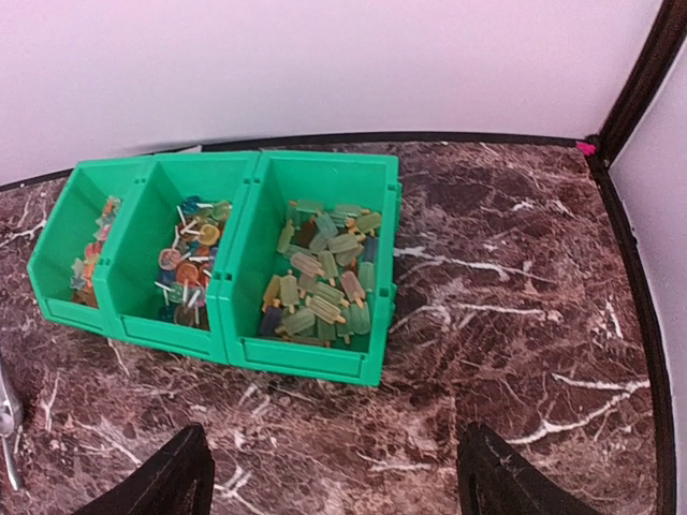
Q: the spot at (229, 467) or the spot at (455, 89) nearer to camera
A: spot at (229, 467)
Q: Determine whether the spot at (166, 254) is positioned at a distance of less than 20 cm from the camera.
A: No.
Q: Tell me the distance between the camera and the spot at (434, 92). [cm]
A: 38.5
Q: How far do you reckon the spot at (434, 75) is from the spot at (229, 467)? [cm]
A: 44.0
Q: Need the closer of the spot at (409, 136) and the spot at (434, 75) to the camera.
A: spot at (434, 75)
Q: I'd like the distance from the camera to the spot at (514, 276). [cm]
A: 32.2
